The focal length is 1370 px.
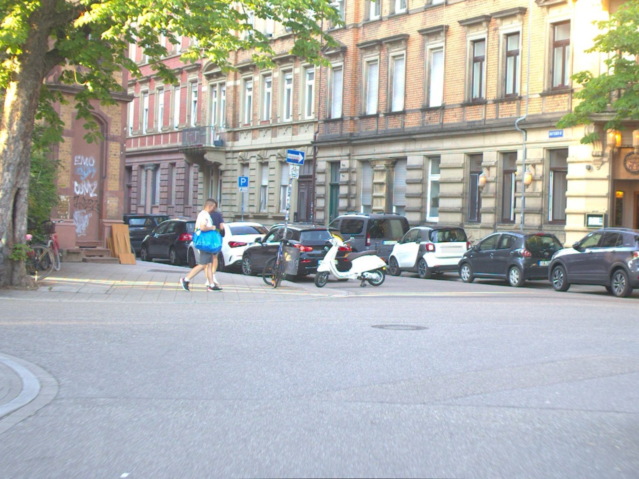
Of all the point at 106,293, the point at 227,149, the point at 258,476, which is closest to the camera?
the point at 258,476

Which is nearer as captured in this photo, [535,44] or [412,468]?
[412,468]

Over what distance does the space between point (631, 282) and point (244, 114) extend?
1350 inches

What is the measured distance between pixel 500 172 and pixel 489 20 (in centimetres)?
489

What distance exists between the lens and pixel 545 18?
40677 mm

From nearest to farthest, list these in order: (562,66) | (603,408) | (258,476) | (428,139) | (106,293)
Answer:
(258,476) → (603,408) → (106,293) → (562,66) → (428,139)

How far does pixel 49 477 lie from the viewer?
803 cm

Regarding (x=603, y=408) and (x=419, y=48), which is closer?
(x=603, y=408)

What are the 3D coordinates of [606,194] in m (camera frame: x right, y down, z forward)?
(7.99, -1.25, 37.99)

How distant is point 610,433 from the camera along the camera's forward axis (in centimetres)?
1010

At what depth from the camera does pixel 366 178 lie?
5187cm

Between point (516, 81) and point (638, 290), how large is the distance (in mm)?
13461

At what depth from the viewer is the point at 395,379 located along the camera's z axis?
42.0 feet

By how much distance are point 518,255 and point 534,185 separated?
5722 millimetres

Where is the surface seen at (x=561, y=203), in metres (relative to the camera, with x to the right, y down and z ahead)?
(7.13, -1.06, 40.18)

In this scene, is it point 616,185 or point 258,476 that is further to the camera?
point 616,185

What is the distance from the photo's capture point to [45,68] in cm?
2578

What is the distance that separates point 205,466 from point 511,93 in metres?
35.4

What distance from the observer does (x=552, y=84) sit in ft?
132

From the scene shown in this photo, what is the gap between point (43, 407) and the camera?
10.8m

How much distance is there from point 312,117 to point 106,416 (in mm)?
46417

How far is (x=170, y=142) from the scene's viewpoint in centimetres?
7285

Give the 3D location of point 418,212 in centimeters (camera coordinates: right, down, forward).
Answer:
(347, -93, 4788)
